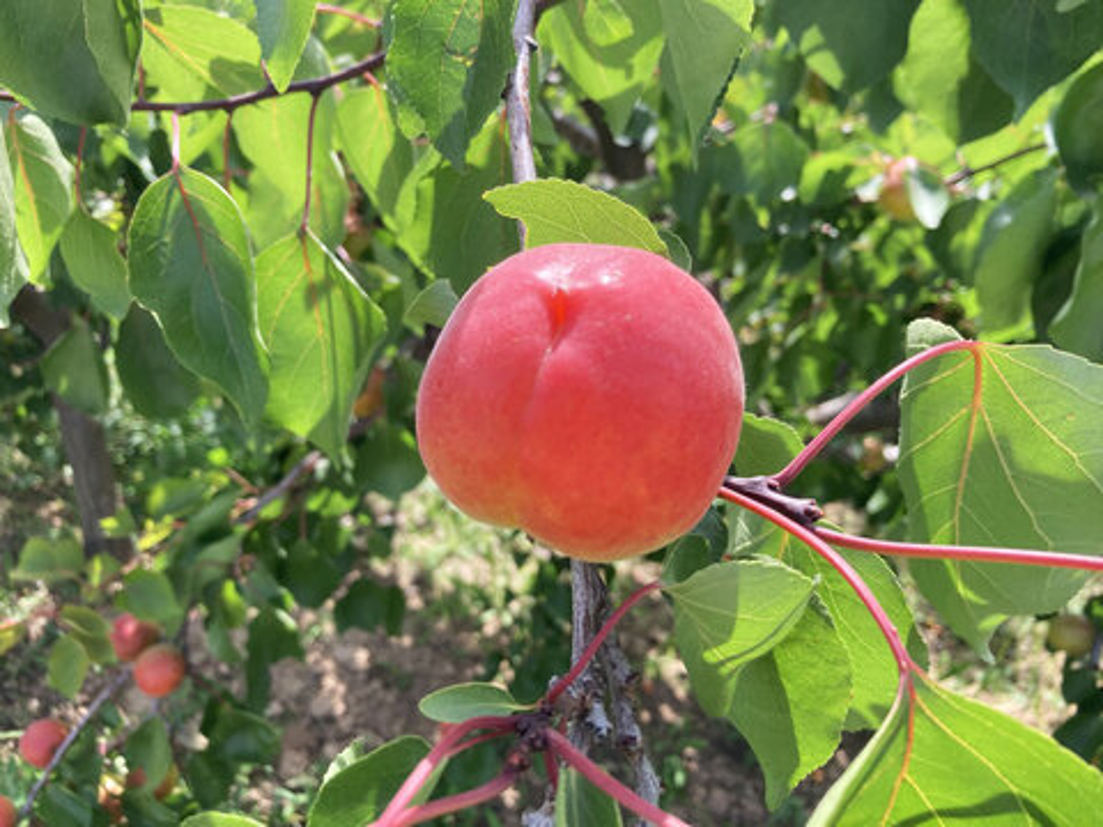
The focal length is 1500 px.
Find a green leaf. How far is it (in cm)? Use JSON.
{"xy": [201, 283], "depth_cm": 38.8}
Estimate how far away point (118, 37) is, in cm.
33.1
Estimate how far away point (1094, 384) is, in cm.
34.3
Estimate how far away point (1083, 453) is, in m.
0.348
